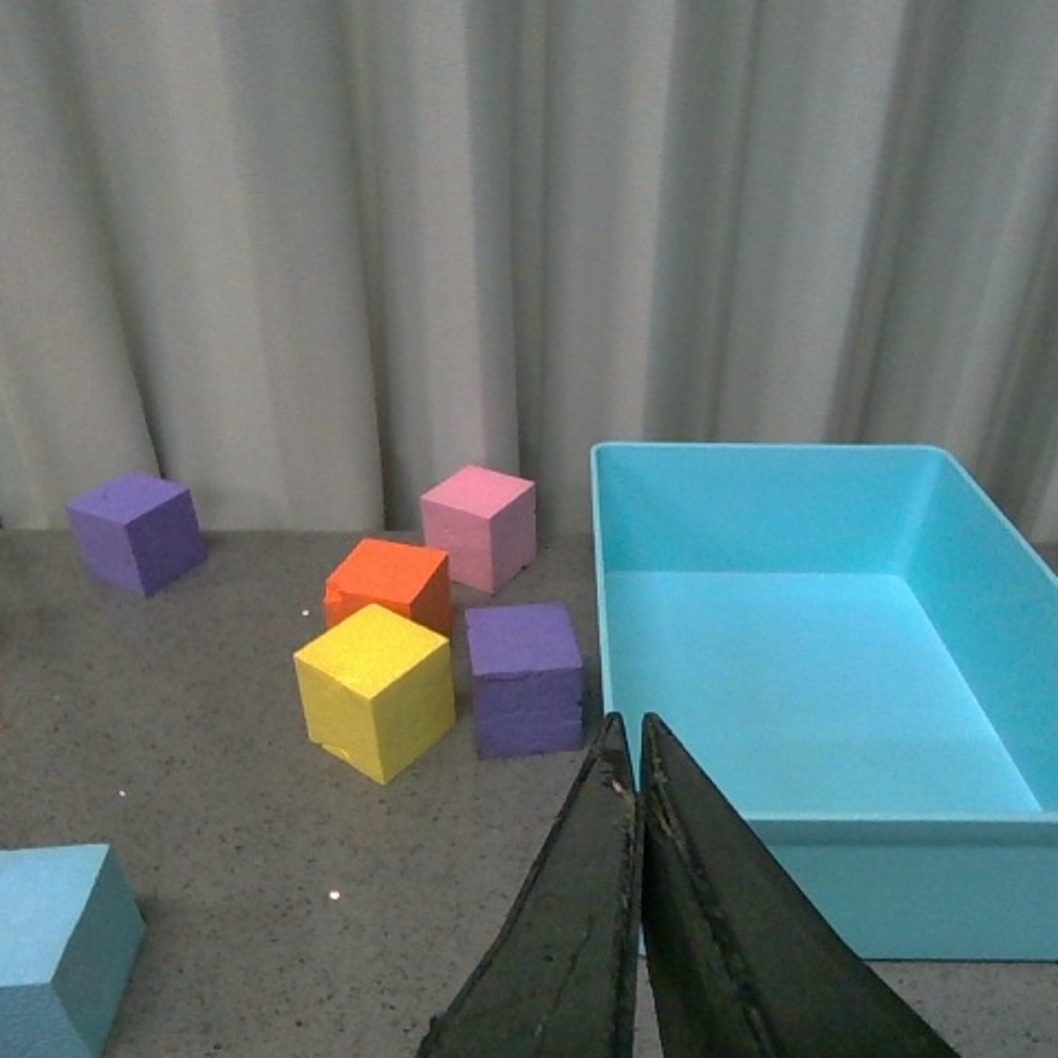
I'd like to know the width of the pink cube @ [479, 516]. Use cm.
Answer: 8.0 centimetres
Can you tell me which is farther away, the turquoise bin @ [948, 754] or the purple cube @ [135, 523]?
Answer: the purple cube
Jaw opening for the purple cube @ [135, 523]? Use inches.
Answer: 3.4 inches
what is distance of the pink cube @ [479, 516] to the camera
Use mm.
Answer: 606 millimetres
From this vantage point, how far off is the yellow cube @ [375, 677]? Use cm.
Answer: 44.6 centimetres
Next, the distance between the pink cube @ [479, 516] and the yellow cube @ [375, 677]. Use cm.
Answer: 18.6 centimetres
